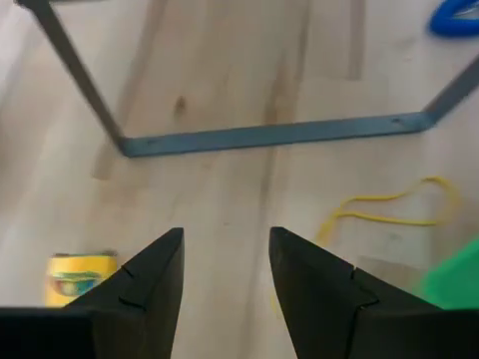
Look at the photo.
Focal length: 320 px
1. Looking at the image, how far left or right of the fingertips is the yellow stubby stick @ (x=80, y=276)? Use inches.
3.1 in left, roughly.
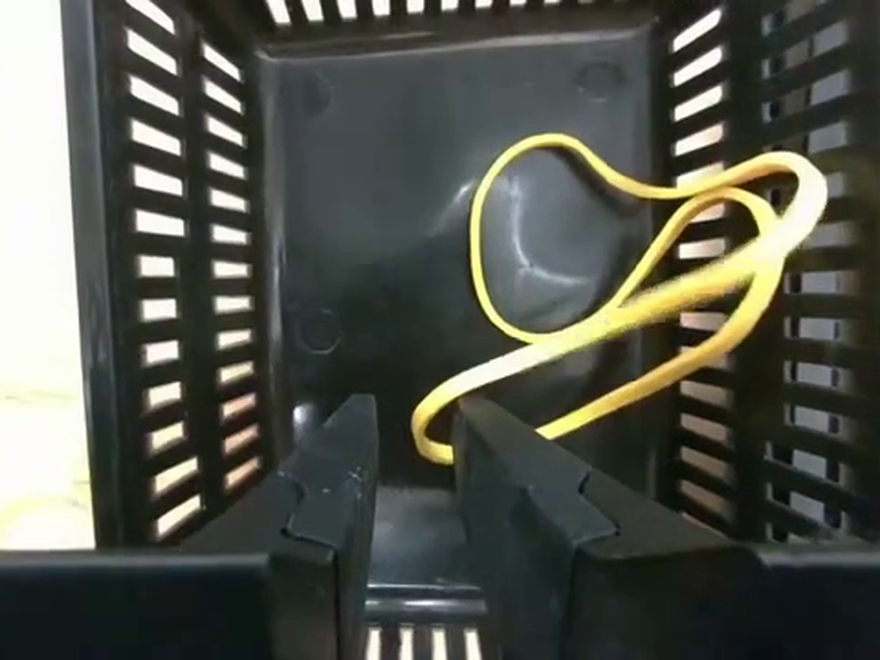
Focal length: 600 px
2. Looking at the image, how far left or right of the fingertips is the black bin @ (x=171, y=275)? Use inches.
1.8 in left, roughly.
